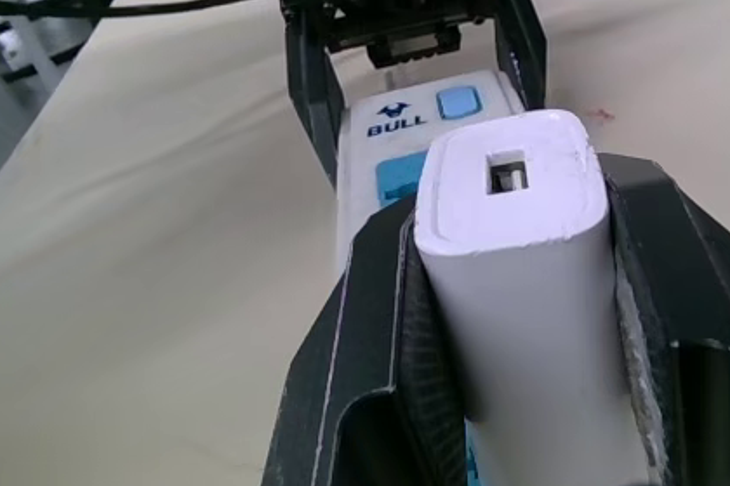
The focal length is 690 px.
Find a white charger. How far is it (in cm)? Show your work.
Location: (511, 228)
Edge pixels: (451, 331), (614, 305)
Apparent size = sqrt((614 - 451)^2 + (331 - 305)^2) = 165 px
True size: about 1.9 cm
Distance from the camera = focal length * true size / apparent size = 690 * 1.9 / 165 = 7.9 cm
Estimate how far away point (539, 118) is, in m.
0.09
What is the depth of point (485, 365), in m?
0.08
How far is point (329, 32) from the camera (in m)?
0.24
